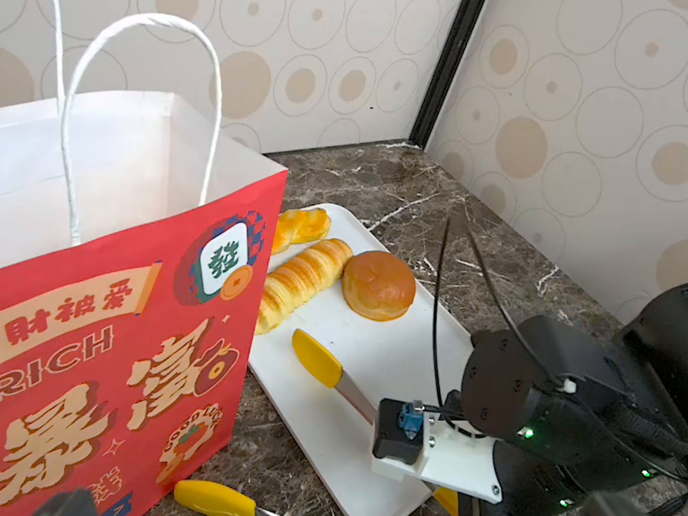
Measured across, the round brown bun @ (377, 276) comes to 9.1 cm.
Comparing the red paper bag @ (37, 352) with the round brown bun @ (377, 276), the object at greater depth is the round brown bun.
